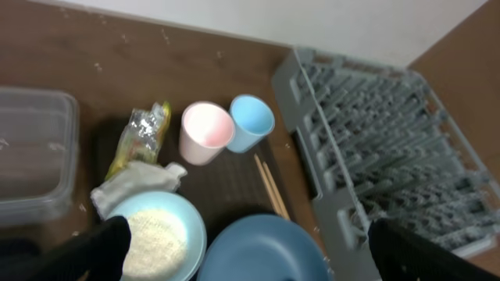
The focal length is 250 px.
In the wrist camera image, the vertical offset of the bowl at 160,237 from the gripper's pointing line is 7.4in down.
Taken left-right from the claw, the bowl at 160,237 is located 4.7in to the left.
For the fingertips to be even with the bowl at 160,237, the arm must advance 6.7in.
